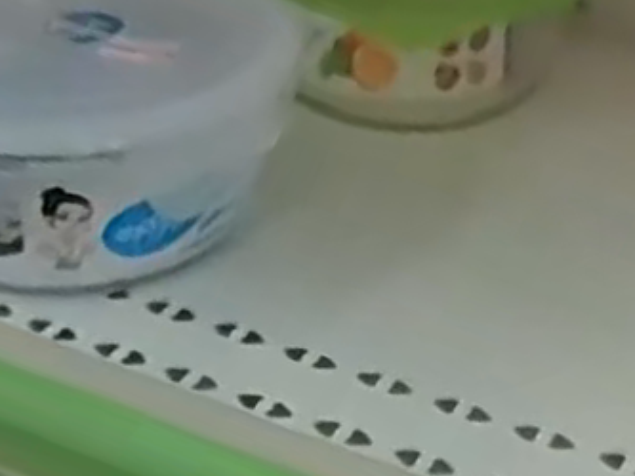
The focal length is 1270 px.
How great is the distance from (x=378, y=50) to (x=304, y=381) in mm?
177

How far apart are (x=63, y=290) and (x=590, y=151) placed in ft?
0.676

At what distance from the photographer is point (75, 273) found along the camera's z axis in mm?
395

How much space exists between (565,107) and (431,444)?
20.9 centimetres

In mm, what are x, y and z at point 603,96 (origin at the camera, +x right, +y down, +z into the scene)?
(120, -60, 521)

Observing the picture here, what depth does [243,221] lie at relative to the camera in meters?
0.418

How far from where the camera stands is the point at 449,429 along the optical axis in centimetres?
35.3

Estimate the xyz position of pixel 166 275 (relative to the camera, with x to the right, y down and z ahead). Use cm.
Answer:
(-4.6, 1.1, 40.5)

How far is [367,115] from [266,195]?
9.8 cm

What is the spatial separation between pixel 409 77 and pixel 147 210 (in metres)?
0.163

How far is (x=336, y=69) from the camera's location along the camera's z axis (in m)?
0.514

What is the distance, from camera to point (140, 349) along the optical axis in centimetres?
38.7

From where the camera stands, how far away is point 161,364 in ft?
1.257

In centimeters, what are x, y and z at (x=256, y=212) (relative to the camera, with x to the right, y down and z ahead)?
(-2.0, -0.9, 42.4)

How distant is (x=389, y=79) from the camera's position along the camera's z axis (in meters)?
0.506

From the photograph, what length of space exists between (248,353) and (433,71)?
0.176 m

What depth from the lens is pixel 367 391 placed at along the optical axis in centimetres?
36.9

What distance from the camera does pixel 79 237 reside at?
0.387 m
